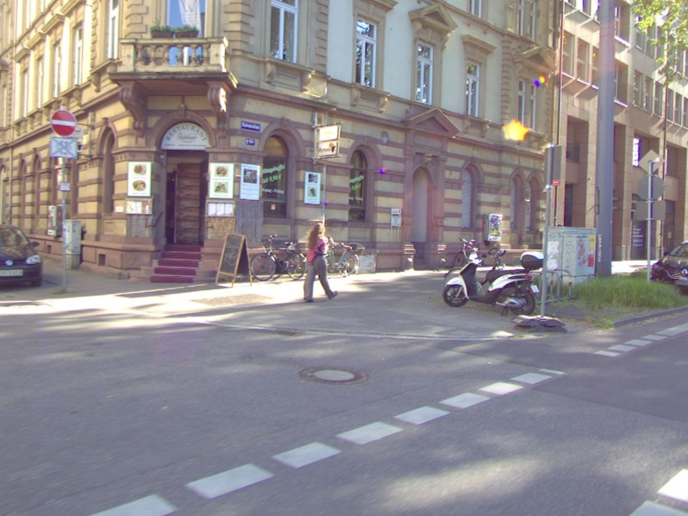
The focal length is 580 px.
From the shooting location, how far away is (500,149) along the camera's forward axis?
24.6 metres

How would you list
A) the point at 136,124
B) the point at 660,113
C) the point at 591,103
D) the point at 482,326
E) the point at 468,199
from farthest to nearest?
the point at 660,113, the point at 591,103, the point at 468,199, the point at 136,124, the point at 482,326

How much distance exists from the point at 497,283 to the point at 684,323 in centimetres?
307

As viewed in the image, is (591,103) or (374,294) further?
(591,103)

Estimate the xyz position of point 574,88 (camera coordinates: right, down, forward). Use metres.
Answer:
(10.85, -7.81, 29.07)

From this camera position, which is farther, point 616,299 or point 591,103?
point 591,103

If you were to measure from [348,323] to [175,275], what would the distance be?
251 inches

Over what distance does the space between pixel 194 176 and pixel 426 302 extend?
27.2 ft

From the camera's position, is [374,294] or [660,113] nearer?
[374,294]

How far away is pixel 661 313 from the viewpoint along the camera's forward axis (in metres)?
12.5

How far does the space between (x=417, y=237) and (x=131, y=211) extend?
11.2m

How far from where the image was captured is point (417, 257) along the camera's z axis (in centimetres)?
2142

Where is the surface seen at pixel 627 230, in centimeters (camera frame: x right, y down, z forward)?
(1553, -152, 3469)

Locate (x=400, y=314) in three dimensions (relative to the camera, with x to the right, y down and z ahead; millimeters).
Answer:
(957, 961, 10546)

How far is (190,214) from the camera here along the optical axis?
16856 mm

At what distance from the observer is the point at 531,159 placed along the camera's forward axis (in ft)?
86.0

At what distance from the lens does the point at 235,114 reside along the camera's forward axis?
47.7 feet

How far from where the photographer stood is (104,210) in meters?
16.3

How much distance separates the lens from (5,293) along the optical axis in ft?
38.9

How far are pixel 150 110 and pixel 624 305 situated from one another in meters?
11.8

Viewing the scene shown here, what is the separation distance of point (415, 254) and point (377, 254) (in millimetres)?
1875

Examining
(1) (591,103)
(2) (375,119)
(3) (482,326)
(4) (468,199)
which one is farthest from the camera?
(1) (591,103)

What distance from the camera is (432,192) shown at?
21.5 meters
